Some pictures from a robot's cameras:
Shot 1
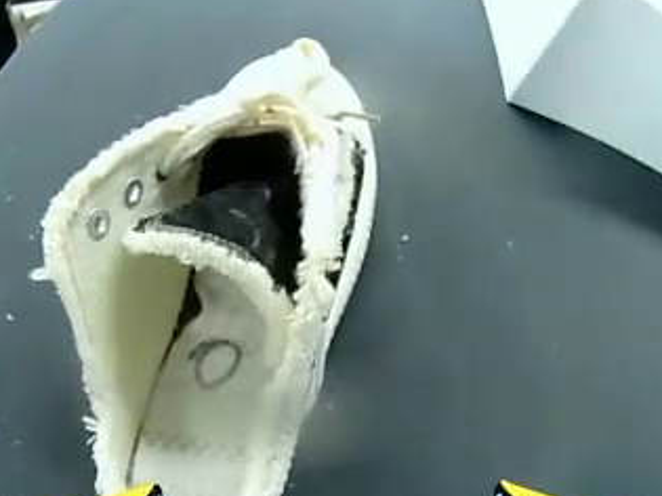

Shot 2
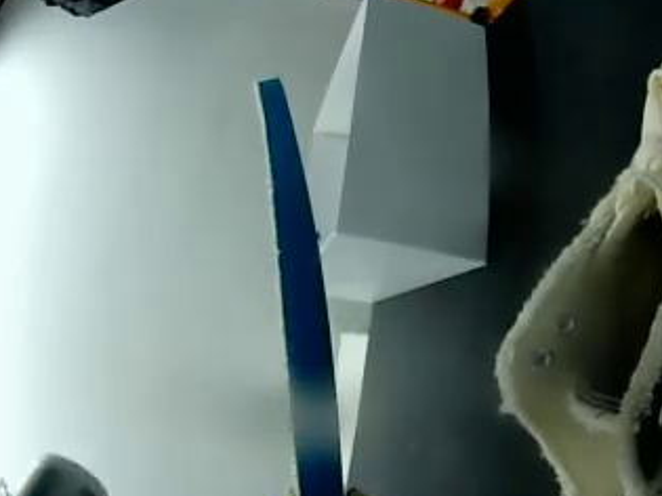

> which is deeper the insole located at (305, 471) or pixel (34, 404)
pixel (34, 404)
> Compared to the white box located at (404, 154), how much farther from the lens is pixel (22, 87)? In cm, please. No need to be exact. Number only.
116
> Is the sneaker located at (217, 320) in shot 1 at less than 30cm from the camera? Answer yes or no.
yes
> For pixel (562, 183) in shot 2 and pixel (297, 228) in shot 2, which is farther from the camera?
pixel (562, 183) in shot 2
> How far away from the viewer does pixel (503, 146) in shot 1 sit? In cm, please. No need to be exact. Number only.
30
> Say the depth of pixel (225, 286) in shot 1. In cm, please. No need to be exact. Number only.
21
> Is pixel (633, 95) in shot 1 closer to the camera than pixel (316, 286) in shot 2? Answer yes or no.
no
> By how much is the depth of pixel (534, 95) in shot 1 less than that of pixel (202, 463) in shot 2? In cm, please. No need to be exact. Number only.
114
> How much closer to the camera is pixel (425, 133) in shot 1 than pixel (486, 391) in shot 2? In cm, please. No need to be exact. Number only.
5
